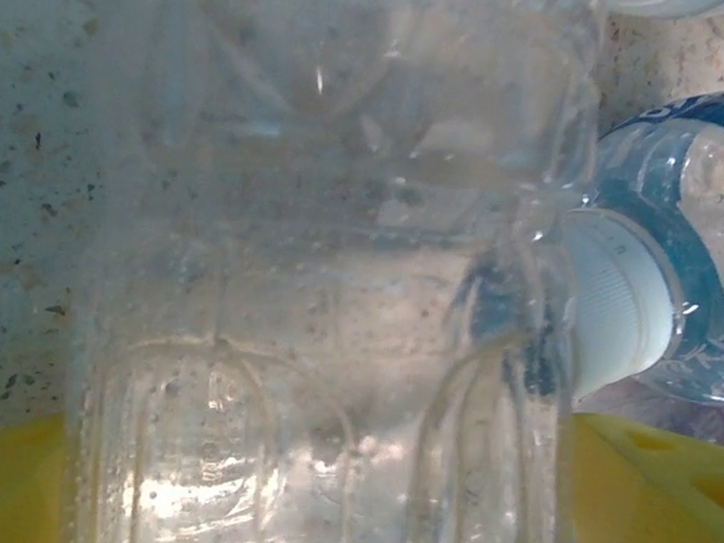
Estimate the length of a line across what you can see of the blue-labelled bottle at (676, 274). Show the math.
True size ≈ 5.9 cm
Endpoints: (676, 103), (676, 395)
Size in the image = 395 - 103 = 292 px
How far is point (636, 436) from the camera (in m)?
0.079
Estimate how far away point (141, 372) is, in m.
0.091
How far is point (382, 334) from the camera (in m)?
0.101
